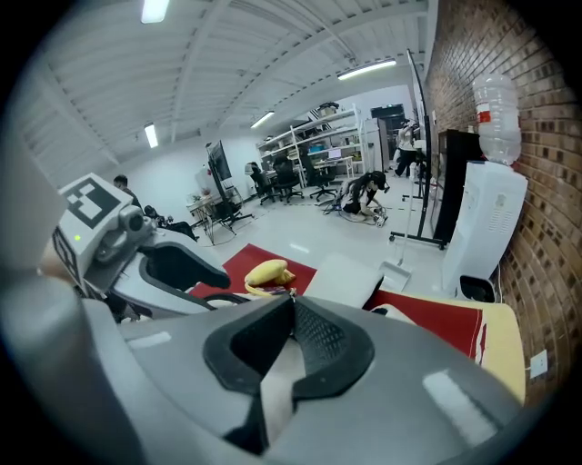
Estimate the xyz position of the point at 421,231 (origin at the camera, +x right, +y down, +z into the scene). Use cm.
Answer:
(119.0, 2.6, 100.9)

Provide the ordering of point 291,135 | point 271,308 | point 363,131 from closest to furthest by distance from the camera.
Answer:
point 271,308 < point 363,131 < point 291,135

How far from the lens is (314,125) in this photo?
11.347 feet

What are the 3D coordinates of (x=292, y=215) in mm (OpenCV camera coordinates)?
(-41, -242, 2571)

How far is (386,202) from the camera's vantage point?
6.716ft

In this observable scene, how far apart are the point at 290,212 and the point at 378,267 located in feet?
6.408

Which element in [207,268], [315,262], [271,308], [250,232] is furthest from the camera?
[250,232]

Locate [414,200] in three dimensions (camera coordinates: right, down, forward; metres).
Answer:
(2.029, -0.479, 1.857)

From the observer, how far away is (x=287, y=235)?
1.940m

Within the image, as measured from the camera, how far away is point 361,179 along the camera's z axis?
1.539 metres

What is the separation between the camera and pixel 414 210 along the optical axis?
5.280ft

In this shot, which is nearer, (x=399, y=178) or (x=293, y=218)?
(x=293, y=218)

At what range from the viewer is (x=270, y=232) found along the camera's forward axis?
216.3 cm

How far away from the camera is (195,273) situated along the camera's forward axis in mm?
141

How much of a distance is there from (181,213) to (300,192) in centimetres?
356.6

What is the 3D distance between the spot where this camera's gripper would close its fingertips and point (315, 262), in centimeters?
126.7

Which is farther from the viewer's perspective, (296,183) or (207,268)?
(296,183)

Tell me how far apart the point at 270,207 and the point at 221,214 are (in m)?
1.314

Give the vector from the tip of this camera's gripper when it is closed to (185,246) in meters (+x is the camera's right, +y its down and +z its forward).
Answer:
(-0.122, -0.031, 0.031)

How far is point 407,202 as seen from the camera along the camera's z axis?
6.180 ft

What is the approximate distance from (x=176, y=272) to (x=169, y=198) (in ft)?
15.108

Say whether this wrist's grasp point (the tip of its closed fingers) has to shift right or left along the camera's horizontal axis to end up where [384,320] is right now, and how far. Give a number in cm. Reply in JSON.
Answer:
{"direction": "right", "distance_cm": 5.6}

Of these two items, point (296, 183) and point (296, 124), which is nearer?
point (296, 183)

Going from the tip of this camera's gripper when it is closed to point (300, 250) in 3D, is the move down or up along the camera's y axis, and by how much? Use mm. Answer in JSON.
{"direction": "down", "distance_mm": 200}

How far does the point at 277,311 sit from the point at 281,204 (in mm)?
3377

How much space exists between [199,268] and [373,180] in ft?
5.950

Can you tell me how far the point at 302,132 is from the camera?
3.962 metres
